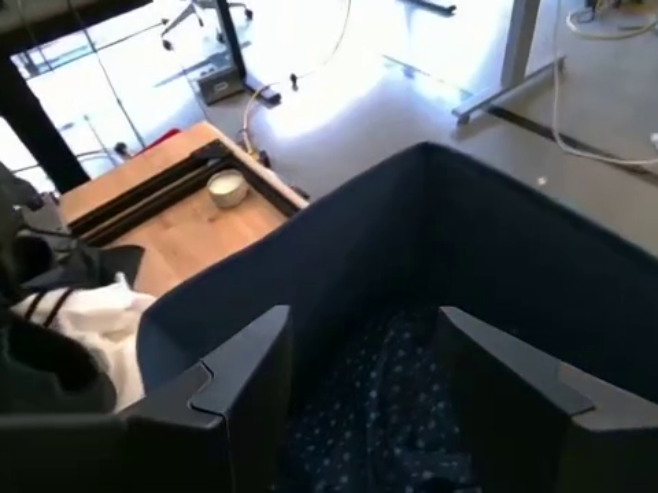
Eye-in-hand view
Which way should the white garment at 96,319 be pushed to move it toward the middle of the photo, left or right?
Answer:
Right.
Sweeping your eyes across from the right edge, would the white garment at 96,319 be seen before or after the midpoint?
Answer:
After.
